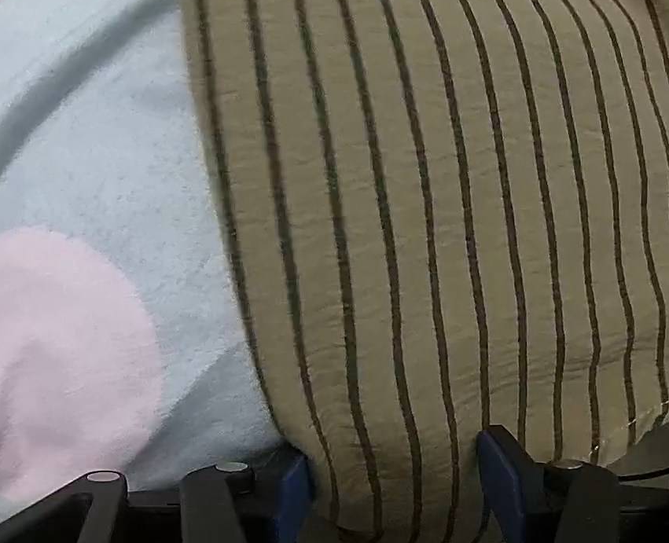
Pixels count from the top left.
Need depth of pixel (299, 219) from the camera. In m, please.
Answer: Depth: 0.123 metres.
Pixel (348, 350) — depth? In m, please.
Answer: Its depth is about 0.125 metres.
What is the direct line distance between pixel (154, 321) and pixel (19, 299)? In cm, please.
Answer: Straight line: 2.9 centimetres.
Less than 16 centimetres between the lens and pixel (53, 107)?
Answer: Yes
